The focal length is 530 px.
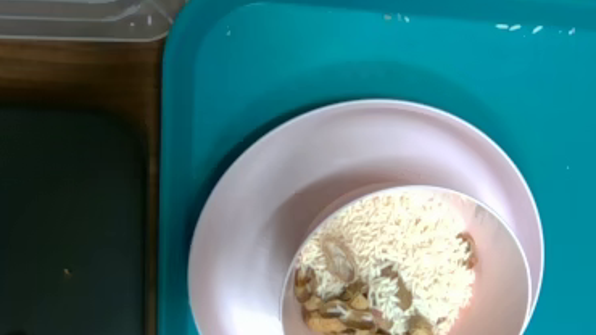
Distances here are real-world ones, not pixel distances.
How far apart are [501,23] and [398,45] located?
0.176ft

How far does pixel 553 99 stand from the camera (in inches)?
10.94

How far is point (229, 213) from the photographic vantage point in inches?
10.35

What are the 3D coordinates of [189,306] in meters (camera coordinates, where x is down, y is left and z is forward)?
(0.077, 0.060, 0.286)

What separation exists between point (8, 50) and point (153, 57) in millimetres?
70

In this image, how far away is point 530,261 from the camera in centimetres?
27.9

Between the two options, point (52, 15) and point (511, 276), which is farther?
point (511, 276)

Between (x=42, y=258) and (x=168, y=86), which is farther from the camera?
(x=42, y=258)

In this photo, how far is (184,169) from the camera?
0.268 m

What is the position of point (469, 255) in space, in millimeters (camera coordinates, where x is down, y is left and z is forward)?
(46, -90, 275)

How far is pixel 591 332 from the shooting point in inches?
12.31

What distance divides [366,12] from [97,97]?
0.141 m

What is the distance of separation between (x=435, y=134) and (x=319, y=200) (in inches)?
2.67

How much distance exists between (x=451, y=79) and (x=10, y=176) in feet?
0.760

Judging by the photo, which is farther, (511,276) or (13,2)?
(511,276)

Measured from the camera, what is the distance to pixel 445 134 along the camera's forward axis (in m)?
0.263

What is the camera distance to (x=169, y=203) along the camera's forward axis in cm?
26.7

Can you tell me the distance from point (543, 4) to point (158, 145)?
0.205 m

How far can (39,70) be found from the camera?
0.256 metres

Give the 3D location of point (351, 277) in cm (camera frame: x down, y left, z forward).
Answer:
(5.5, -2.7, 26.1)

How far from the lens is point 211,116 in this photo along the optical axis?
267 mm
